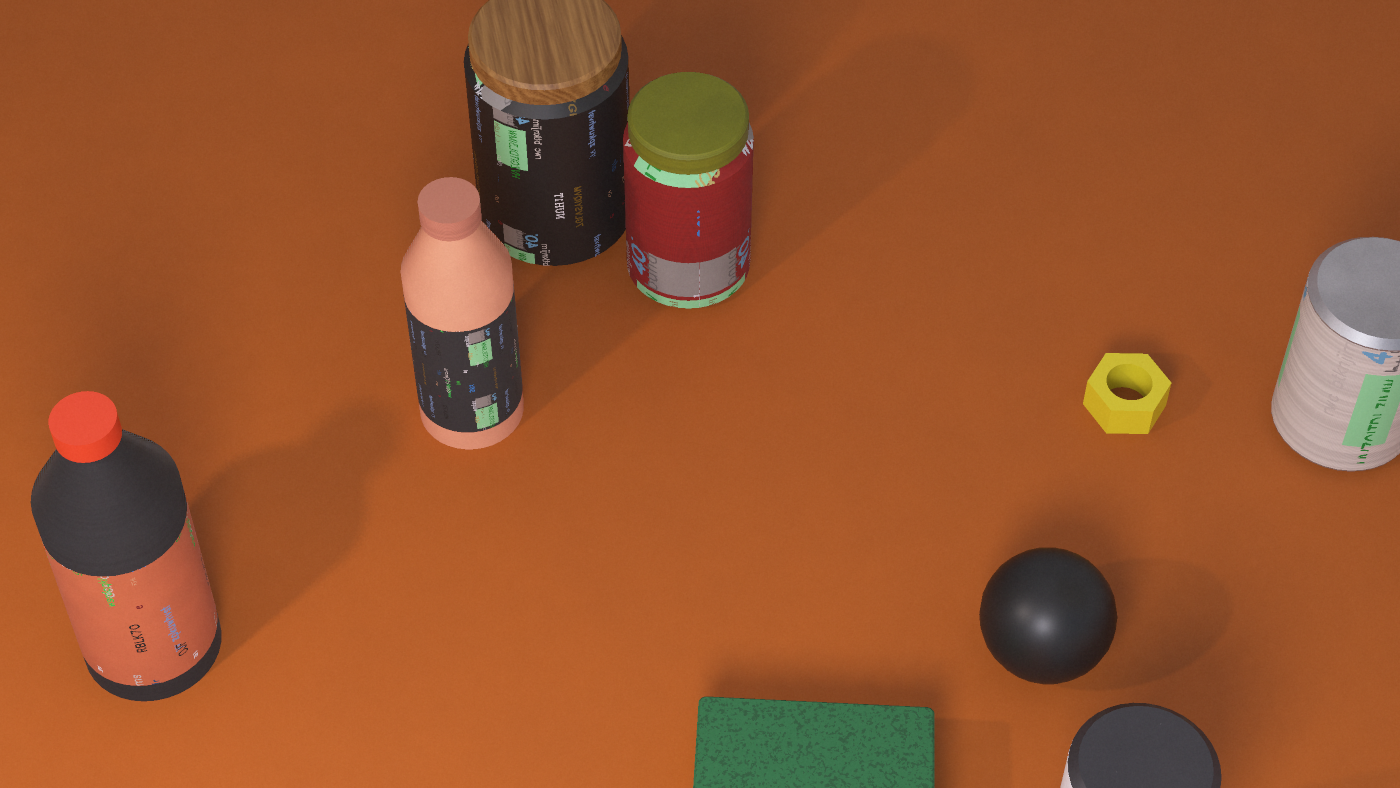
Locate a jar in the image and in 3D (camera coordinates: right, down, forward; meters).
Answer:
(688,189), at (-0.006, -0.106, 1.334)

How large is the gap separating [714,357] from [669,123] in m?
0.139

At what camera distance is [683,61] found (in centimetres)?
153.4

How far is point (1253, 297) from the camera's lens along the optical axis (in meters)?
1.425

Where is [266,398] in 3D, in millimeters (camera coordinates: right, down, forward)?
(-232, 2, 1380)

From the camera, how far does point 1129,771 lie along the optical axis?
110.6 centimetres

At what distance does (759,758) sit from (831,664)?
3.60 inches

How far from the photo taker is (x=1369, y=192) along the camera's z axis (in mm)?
1472

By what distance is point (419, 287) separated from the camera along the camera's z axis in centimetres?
126.8

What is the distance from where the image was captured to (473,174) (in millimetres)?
1478

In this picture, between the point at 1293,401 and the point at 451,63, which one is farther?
the point at 451,63

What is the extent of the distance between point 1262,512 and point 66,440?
60.8 centimetres

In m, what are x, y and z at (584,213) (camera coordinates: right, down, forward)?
(-0.063, -0.098, 1.401)

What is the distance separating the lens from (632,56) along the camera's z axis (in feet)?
5.041

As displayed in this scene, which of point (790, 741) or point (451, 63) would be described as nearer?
point (790, 741)

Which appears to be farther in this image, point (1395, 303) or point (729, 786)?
point (1395, 303)

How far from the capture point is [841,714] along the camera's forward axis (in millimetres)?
1219

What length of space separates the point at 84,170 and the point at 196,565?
35.0 cm
